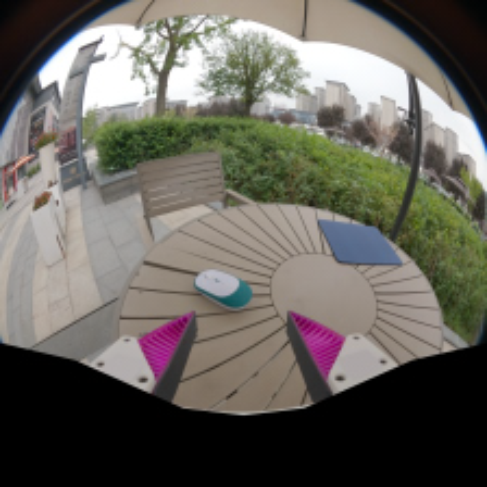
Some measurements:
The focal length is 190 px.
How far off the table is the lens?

about 26.4 centimetres

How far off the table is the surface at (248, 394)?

about 0.0 centimetres

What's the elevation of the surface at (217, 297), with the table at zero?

about 1.9 centimetres

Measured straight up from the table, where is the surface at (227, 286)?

about 2.8 centimetres

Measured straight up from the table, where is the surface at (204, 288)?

about 1.8 centimetres

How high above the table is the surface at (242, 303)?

about 1.8 centimetres

